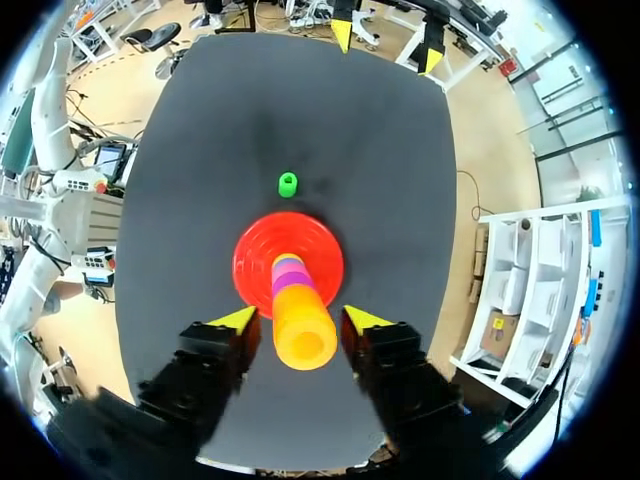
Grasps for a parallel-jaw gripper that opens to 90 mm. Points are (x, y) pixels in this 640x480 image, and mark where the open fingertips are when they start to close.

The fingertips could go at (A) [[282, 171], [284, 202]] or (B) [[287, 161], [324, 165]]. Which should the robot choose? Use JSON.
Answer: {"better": "A", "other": "misses"}

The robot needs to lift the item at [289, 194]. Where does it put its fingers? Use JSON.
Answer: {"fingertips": [[273, 186], [301, 187]]}

